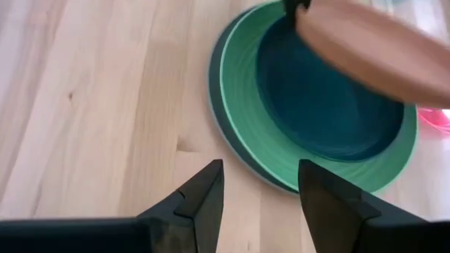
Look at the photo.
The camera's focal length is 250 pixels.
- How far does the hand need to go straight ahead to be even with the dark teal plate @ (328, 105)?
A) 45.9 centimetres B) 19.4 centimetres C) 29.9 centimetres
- B
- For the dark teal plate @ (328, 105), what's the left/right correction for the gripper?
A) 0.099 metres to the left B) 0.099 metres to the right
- B
